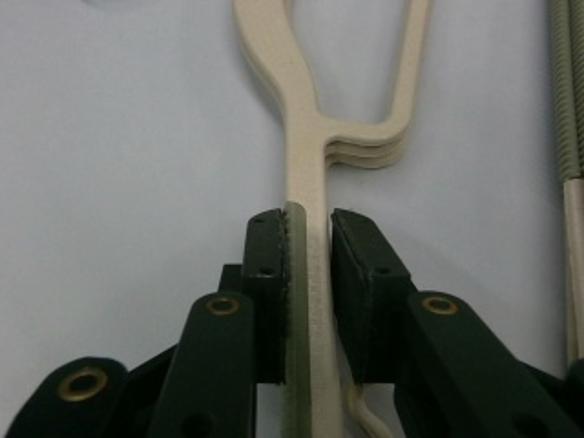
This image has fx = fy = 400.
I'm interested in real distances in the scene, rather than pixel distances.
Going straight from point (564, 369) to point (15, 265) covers 0.146 m.
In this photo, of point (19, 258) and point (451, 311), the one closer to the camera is point (451, 311).
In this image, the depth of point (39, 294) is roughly 0.111 m.
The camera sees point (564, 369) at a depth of 0.088 m.
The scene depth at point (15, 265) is 0.115 m.
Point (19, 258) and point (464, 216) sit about 0.132 m from each other.
